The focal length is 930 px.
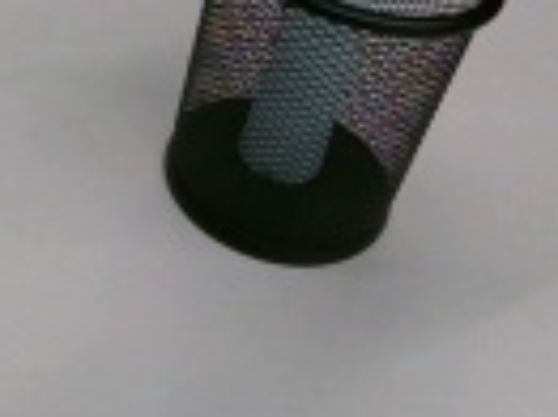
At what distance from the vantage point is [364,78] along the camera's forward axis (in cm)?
25.9

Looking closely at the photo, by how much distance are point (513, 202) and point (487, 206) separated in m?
0.01

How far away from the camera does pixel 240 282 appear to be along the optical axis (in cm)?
29.9

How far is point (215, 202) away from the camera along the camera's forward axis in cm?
30.2

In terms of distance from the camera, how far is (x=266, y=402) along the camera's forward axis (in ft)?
0.88

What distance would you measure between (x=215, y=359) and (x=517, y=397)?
9.7 centimetres

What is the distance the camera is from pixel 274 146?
0.915 feet

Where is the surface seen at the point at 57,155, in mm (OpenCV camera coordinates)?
(-78, -19, 320)

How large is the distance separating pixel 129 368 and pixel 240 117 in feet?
0.27

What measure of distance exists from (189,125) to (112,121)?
0.05 meters

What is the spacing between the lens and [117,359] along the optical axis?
0.27 metres

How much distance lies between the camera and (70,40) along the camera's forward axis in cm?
36.9

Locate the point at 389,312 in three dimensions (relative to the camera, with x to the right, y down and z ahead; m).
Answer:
(0.036, 0.034, 0.307)

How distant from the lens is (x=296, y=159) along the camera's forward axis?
28.1 centimetres

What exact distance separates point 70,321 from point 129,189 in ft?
0.20

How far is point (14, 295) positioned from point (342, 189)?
0.347ft

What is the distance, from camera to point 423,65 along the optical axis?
261mm

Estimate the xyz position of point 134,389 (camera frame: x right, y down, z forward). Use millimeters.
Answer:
(-41, 51, 259)
